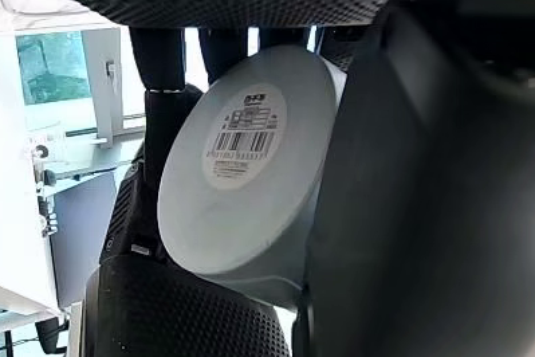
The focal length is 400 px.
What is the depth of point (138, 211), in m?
0.149
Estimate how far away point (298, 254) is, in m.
0.076
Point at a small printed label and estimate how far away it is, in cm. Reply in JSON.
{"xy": [246, 136], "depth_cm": 9.6}
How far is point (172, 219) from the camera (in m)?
0.099
